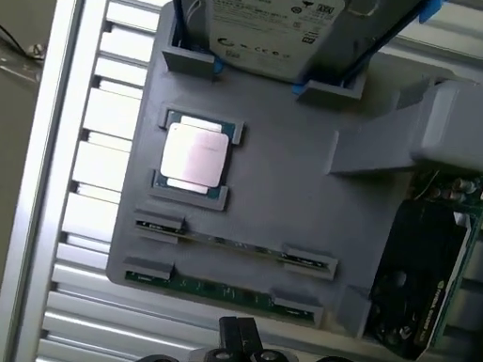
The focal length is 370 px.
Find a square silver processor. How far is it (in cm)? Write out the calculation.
Position in the image: (194, 152)
Edges: (163, 151), (223, 166)
Span in pixels = √((223 − 163)² + (166 − 151)²) = 62 px
Physical span ≈ 4.3 cm
Depth = focal length × physical span / span in pixels = 370 × 4.3 / 62 = 25.7 cm
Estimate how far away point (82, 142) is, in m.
0.28
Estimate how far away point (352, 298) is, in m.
0.27
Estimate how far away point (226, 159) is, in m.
0.27
